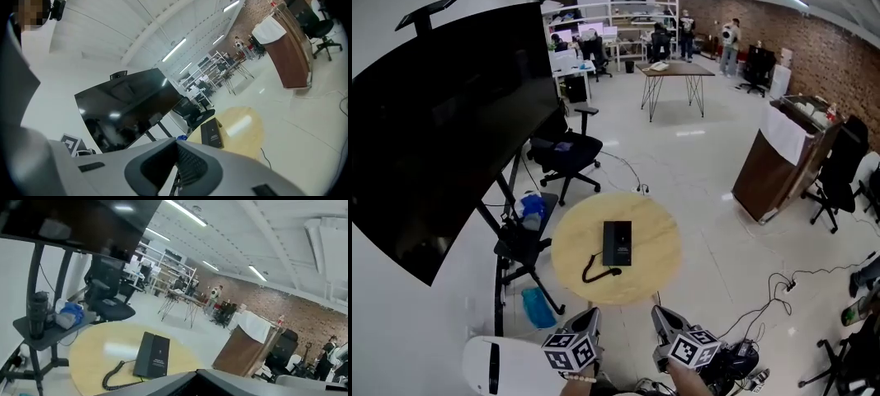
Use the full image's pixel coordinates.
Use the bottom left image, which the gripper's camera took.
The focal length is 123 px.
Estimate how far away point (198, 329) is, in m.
3.099
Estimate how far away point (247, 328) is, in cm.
123.7
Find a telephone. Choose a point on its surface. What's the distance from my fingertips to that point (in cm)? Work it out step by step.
Where the fingertips would meet: at (201, 360), depth: about 11.0 cm
Telephone: at (151, 356), depth: about 41.0 cm
Ahead = object depth - fingertip depth = 41.0 - 11.0 = 30.0 cm
Right of the fingertips: about -15.4 cm
Down from the fingertips: about 13.4 cm
Straight-line distance = sqrt(ahead^2 + right^2 + down^2) = sqrt(30.0^2 + (-15.4)^2 + 13.4^2) = 36.3 cm
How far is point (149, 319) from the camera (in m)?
2.393
